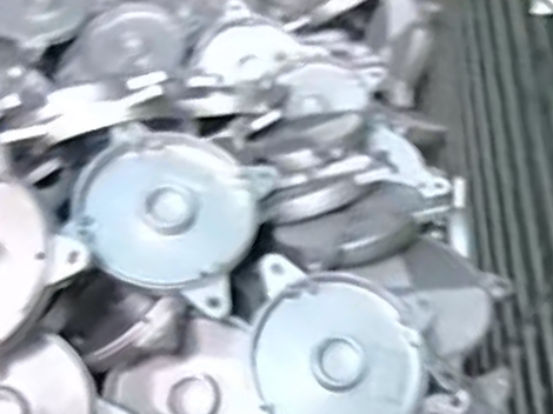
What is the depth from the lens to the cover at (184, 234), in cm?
64.8
